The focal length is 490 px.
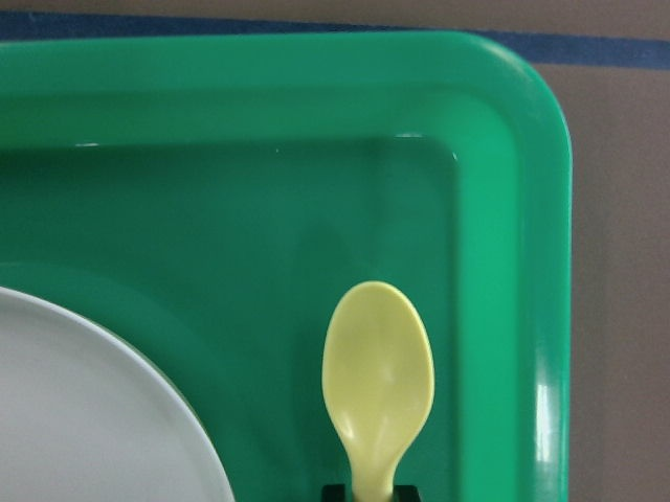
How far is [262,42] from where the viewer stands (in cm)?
13.3

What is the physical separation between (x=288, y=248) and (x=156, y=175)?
0.051 meters

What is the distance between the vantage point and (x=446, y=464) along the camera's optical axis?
0.174 meters

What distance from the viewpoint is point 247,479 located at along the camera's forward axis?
0.173m

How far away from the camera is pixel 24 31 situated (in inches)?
6.27

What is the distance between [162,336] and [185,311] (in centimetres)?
1.2

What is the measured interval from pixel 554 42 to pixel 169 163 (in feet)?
0.452

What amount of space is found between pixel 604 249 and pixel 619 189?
0.071ft

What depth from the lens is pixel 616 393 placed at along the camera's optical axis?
178 mm

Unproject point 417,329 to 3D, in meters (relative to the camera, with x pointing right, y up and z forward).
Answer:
(0.025, -0.024, 0.150)

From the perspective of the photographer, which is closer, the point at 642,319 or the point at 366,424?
the point at 366,424

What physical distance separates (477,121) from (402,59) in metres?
0.031

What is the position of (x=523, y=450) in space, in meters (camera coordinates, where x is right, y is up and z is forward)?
(0.059, -0.061, 0.152)

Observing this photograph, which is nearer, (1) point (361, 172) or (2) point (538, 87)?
(2) point (538, 87)

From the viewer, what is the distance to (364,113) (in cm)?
15.2

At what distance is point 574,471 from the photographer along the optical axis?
0.180 meters

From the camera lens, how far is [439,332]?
171 millimetres

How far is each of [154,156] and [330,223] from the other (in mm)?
63

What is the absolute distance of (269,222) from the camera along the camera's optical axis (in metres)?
0.167

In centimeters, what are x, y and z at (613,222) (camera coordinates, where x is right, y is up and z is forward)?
(9.9, 1.1, 17.3)

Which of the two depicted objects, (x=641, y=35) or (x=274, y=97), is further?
(x=641, y=35)
